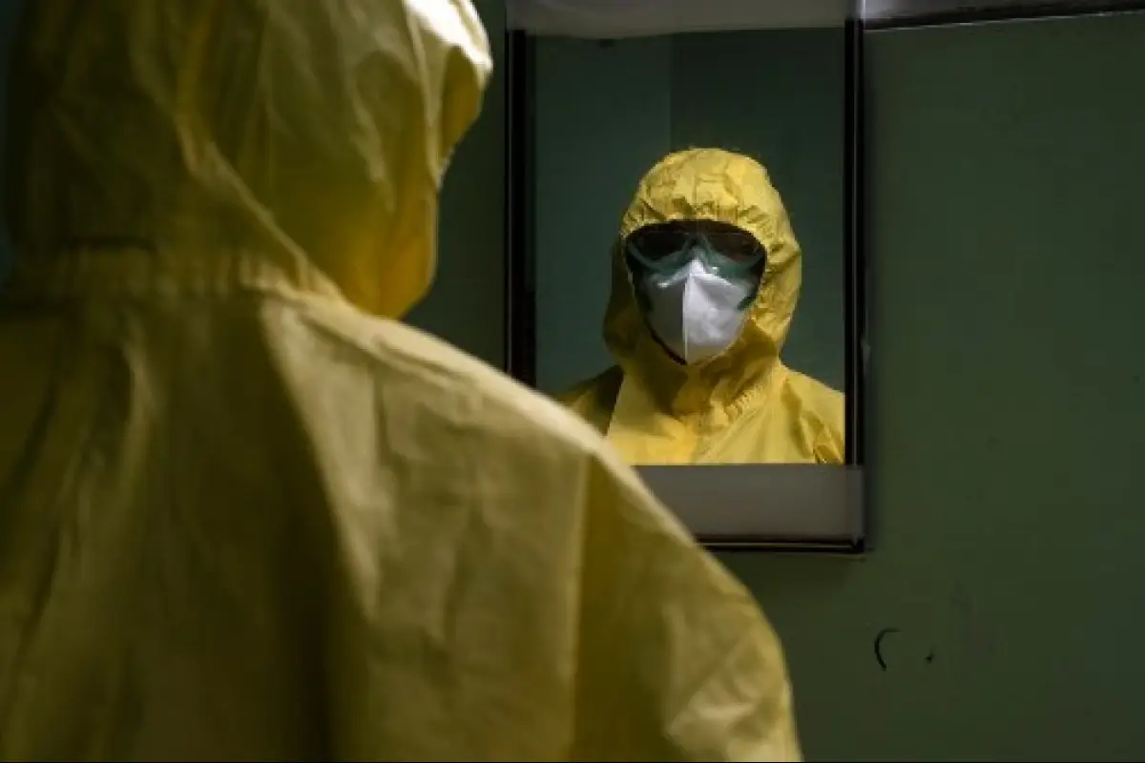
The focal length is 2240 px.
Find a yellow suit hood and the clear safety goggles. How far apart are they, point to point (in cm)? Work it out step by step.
Yellow suit hood: pixel (765, 316), depth ≈ 259.3 cm
Clear safety goggles: pixel (695, 244), depth ≈ 261.6 cm
Difference across the image ≈ 11.6 cm
Depth difference = 261.6 − 259.3 = 2.3 cm
Distance = √(difference across the image² + depth difference²) = √(11.6² + 2.3²) = 11.8 cm
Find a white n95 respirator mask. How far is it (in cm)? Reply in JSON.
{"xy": [697, 309], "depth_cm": 258.1}
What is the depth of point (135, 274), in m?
1.727
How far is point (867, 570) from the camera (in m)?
2.532
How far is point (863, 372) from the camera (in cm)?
253.3
